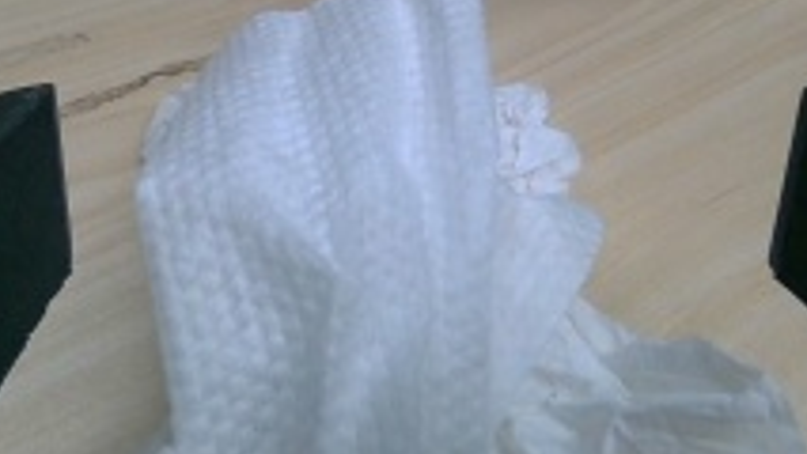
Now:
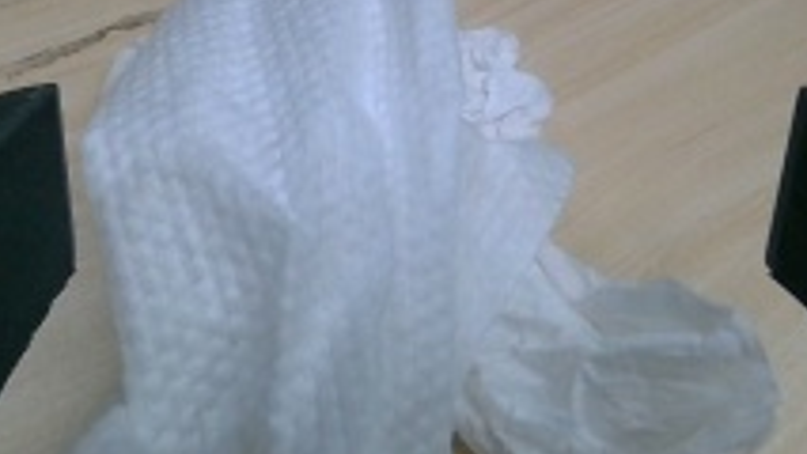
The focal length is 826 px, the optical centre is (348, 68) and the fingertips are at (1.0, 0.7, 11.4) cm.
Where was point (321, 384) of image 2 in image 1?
[363, 431]
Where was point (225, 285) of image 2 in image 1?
[270, 332]
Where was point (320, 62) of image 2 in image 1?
[362, 117]
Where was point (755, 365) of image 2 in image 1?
[784, 427]
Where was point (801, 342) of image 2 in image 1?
out of view
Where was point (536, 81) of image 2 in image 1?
[565, 137]
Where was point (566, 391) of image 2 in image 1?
[597, 446]
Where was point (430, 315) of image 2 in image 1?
[465, 367]
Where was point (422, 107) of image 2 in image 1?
[460, 163]
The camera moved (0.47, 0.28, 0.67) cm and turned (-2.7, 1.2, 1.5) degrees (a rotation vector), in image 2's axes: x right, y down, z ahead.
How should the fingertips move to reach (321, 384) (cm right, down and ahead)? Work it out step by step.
Match in image 1: (363, 431)
Lens distortion: small
Corrected for the turn = (363, 431) rotated by (2.7, -1.2, -1.5) degrees = (354, 385)
Disparity in x = 354 - 321 = 33 px
Pixels from centre = 354 - 348 = 6 px
Depth = (focal length * move right - pixels from centre * move ahead) / disparity = (826 * 0.47 - 6 * 0.67) / 33 = (388.22 - 4.02) / 33 = 384.2 / 33 = 11.6 cm
Right of the camera = (x - centre x) * depth / focal length = (321 - 348) * 11.6 / 826 = -0.4 cm
Down from the camera = (y - centre y) * depth / focal length = (384 - 68) * 11.6 / 826 = 4.4 cm
From the fingertips = (right, down, depth) - fingertips = (-0.4, 4.4, 11.6) - (1.0, 0.7, 11.4) = (-1.4, 3.7, 0.2) cm
Would closing now pinch that exact spot? no
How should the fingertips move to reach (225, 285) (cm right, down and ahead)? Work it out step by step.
Match in image 1: (270, 332)
Lens distortion: small
Corrected for the turn = (270, 332) rotated by (2.7, -1.2, -1.5) degrees = (260, 292)
Disparity in x = 260 - 225 = 35 px
Pixels from centre = 260 - 348 = -88 px
Depth = (focal length * move right - pixels from centre * move ahead) / disparity = (826 * 0.47 - (-88) * 0.67) / 35 = (388.22 - (-58.96)) / 35 = 447.18 / 35 = 12.8 cm
Right of the camera = (x - centre x) * depth / focal length = (225 - 348) * 12.8 / 826 = -1.9 cm
Down from the camera = (y - centre y) * depth / focal length = (285 - 68) * 12.8 / 826 = 3.4 cm
From the fingertips = (right, down, depth) - fingertips = (-1.9, 3.4, 12.8) - (1.0, 0.7, 11.4) = (-2.9, 2.7, 1.4) cm
Would closing now pinch that exact spot? no
